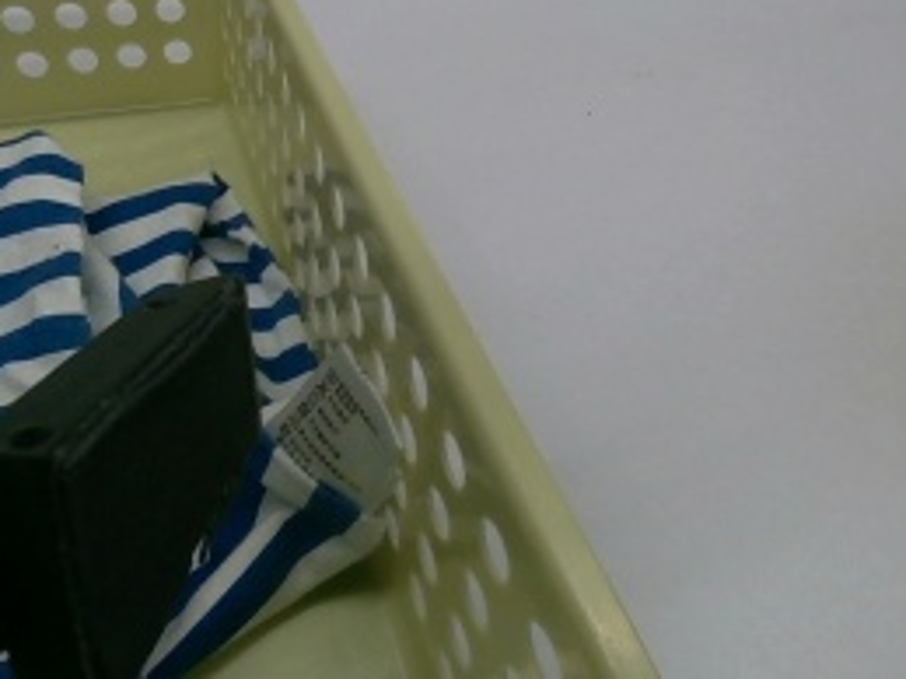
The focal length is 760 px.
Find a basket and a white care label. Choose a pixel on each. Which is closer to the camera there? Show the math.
Basket: at (131, 47), depth ≈ 26.2 cm
White care label: at (327, 425), depth ≈ 14.9 cm
Depths: 14.9 < 26.2
Answer: white care label
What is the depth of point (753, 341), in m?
0.23
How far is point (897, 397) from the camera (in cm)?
22.6
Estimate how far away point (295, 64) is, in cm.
16.9
